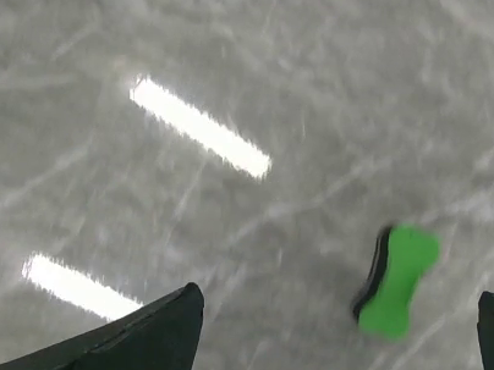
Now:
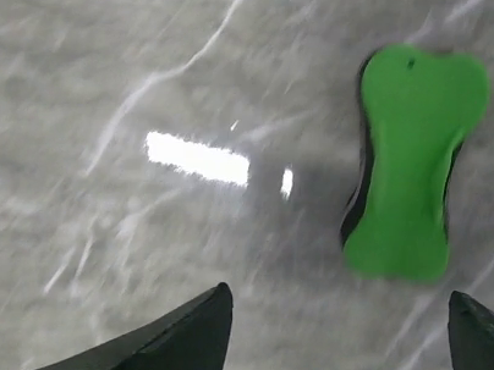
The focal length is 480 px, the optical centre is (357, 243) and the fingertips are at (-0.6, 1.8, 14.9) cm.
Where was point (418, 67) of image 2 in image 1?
[413, 236]
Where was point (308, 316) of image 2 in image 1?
[317, 357]
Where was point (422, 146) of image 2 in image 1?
[408, 269]
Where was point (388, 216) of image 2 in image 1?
[386, 299]
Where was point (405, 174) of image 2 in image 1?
[398, 280]
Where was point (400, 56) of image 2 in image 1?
[407, 229]
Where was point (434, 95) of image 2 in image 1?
[418, 249]
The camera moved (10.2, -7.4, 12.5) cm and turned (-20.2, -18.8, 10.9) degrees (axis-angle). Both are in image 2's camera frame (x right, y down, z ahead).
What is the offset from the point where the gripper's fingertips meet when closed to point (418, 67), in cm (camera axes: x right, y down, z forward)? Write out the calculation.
Same point in image 1: (413, 236)
Lens distortion: small
Corrected for the turn = (413, 236) rotated by (20.2, 18.8, -10.9) degrees = (577, 17)
Shift in x = 577 - 418 = 159 px
Pixels from centre = 577 - 357 = 220 px
Depth = (focal length * move right - pixels from centre * move ahead) / shift = (480 * 10.2 - 220 * 12.5) / 159 = (4896 - 2750) / 159 = 2146 / 159 = 13.5 cm
Right of the camera = (x - centre x) * depth / focal length = (418 - 357) * 13.5 / 480 = 1.7 cm
Down from the camera = (y - centre y) * depth / focal length = (67 - 243) * 13.5 / 480 = -5.0 cm
From the fingertips = (right, down, depth) - fingertips = (1.7, -5.0, 13.5) - (-0.6, 1.8, 14.9) = (2.3, -6.8, -1.4) cm
Would closing now pinch that exact spot? no
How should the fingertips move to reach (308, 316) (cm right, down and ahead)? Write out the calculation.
Same point in image 1: (317, 357)
Lens distortion: small
Corrected for the turn = (317, 357) rotated by (20.2, 18.8, -10.9) degrees = (483, 176)
Shift in x = 483 - 308 = 175 px
Pixels from centre = 483 - 357 = 126 px
Depth = (focal length * move right - pixels from centre * move ahead) / shift = (480 * 10.2 - 126 * 12.5) / 175 = (4896 - 1575) / 175 = 3321 / 175 = 19.0 cm
Right of the camera = (x - centre x) * depth / focal length = (308 - 357) * 19.0 / 480 = -1.9 cm
Down from the camera = (y - centre y) * depth / focal length = (316 - 243) * 19.0 / 480 = 2.9 cm
From the fingertips = (right, down, depth) - fingertips = (-1.9, 2.9, 19.0) - (-0.6, 1.8, 14.9) = (-1.3, 1.1, 4.1) cm
Would closing now pinch that exact spot? no
